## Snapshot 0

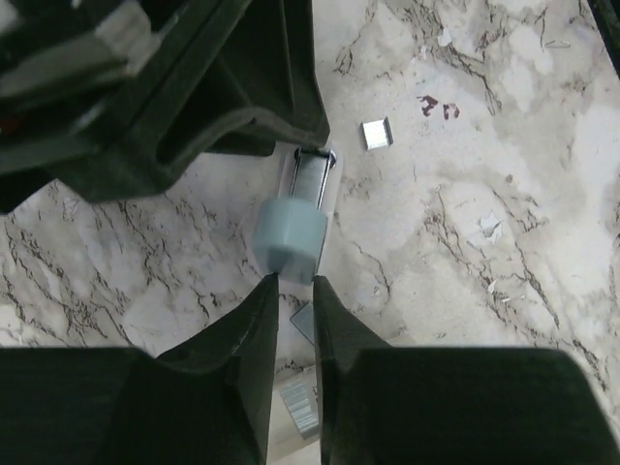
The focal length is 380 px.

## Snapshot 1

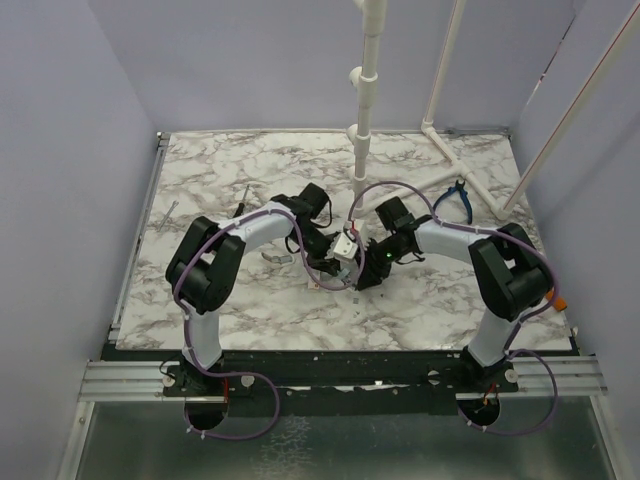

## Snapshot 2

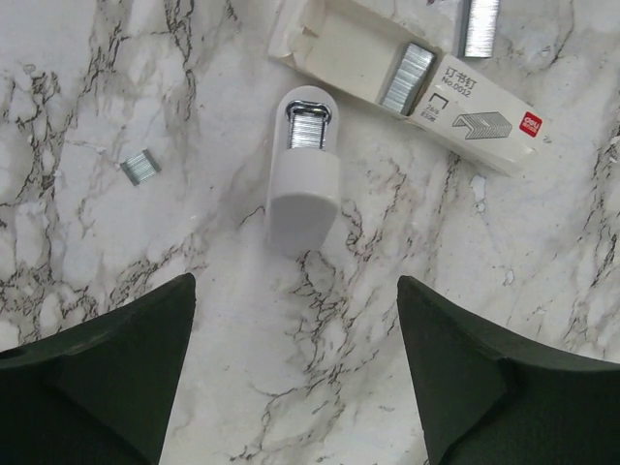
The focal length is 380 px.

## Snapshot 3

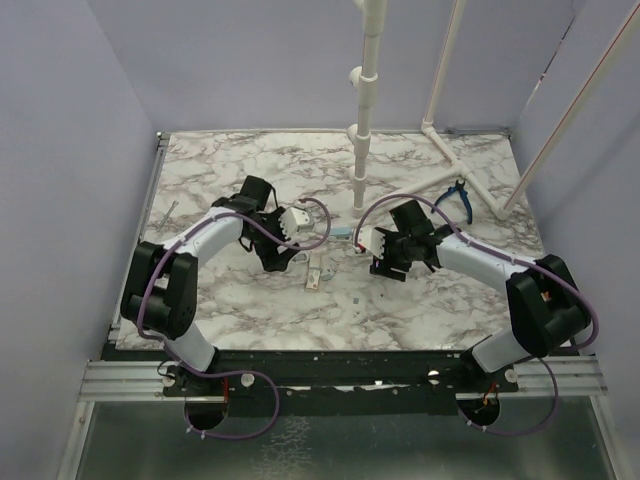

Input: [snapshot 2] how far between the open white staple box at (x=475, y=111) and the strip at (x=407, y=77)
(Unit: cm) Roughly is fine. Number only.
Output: 3
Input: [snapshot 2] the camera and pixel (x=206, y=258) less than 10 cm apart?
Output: Nope.
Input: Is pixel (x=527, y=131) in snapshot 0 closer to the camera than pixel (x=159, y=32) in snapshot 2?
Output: Nope.
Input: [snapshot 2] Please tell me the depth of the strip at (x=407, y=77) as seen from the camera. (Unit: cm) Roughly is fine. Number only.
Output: 16
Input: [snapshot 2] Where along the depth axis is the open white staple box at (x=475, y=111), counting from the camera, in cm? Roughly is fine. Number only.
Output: 15
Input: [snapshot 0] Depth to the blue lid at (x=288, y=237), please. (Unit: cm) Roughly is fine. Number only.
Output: 14
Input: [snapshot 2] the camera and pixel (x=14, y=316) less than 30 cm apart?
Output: Yep.
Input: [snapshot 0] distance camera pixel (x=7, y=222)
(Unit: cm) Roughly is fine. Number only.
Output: 18
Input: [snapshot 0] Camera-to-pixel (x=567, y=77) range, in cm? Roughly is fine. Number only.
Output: 19
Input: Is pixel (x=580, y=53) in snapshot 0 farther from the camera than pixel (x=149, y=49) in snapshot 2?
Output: Yep.
